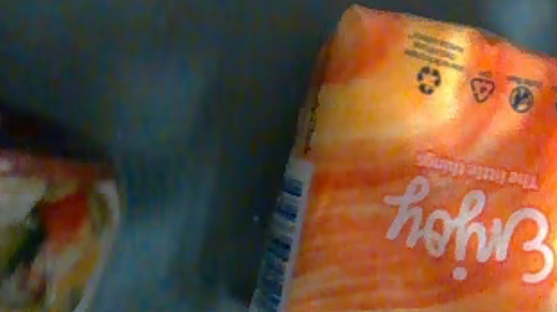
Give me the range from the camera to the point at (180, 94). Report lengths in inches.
about 4.6in
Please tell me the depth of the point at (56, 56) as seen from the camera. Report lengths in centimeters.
about 11.5cm
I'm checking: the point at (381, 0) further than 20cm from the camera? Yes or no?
no
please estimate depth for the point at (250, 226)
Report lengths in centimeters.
about 12.0cm
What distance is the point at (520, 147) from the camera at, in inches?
about 3.8in
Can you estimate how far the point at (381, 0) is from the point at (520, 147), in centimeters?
about 4.2cm
